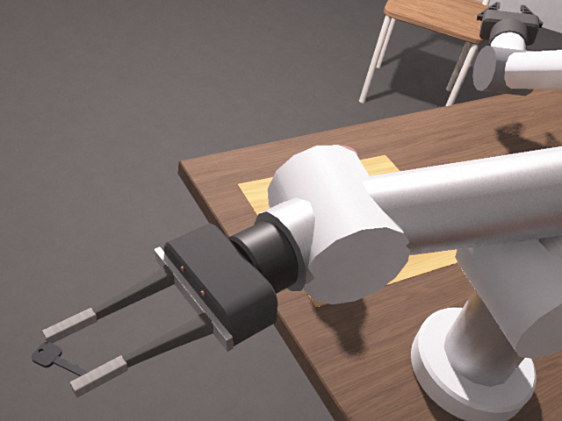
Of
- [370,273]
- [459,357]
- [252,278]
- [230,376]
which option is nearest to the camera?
[252,278]

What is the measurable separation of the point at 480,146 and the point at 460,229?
0.604 metres

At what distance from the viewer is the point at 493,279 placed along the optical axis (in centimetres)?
58.7

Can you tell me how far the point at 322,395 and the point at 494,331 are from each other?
0.679 ft

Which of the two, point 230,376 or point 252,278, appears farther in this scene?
point 230,376

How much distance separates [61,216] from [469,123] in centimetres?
136.5

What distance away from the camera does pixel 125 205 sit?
6.708 ft

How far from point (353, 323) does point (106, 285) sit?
1210mm

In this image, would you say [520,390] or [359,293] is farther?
[520,390]

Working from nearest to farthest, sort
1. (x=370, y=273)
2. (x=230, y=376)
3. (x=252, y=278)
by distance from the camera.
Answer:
(x=252, y=278), (x=370, y=273), (x=230, y=376)

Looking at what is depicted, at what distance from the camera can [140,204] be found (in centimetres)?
206.1

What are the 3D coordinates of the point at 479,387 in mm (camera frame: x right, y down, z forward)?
(223, 199, 671)

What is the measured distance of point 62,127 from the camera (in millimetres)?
2288

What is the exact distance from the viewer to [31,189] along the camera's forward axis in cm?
202.4

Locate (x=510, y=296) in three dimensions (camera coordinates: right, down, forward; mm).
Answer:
(218, 82, 568)

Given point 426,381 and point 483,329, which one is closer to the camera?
point 483,329

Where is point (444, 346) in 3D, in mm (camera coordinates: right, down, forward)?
(192, 159, 701)

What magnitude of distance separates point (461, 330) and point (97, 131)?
193.2cm

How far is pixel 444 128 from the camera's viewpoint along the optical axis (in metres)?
1.123

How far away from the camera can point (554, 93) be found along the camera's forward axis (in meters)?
1.308

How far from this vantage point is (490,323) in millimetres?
619

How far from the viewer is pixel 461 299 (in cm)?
81.2

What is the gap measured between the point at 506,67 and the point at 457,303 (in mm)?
406
